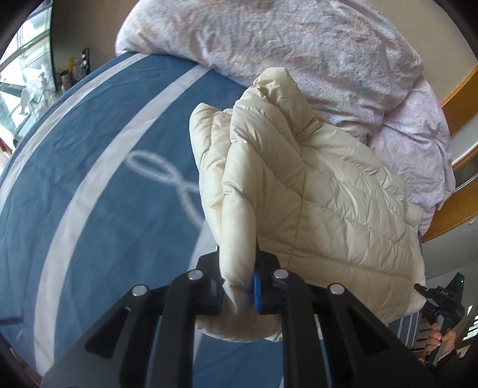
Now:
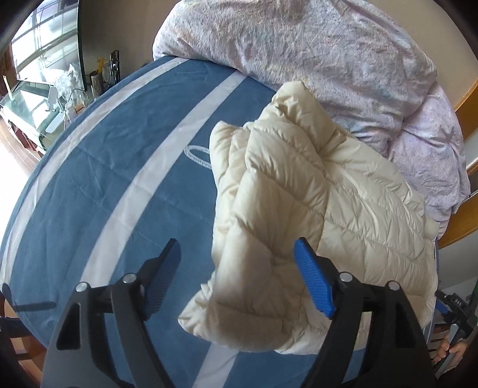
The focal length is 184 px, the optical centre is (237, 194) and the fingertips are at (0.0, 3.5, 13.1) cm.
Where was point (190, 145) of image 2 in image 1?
[133, 151]
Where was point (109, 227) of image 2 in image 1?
[54, 245]
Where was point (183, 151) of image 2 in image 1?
[125, 158]
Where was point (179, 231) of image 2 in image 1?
[117, 250]
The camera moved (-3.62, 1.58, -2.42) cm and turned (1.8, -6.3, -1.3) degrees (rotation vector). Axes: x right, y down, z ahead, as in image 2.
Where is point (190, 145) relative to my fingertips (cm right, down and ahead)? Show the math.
Same point in image 1: (133, 151)
Lens distortion: too large to triangulate
Estimated depth ≈ 20.9 cm
Right of the camera ≈ -5.6 cm
Down from the camera ≈ -5.9 cm
Offset = (right, down, depth) - fingertips = (-5.6, -5.9, 20.9) - (0.0, 3.5, 13.1) = (-5.6, -9.4, 7.8) cm
Between the fingers? no
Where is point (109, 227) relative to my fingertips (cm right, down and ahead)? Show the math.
Same point in image 1: (54, 245)
Lens distortion: too large to triangulate
Estimated depth ≈ 13.7 cm
Right of the camera ≈ -11.8 cm
Down from the camera ≈ 3.1 cm
Offset = (right, down, depth) - fingertips = (-11.8, 3.1, 13.7) - (0.0, 3.5, 13.1) = (-11.8, -0.4, 0.6) cm
Between the fingers? no
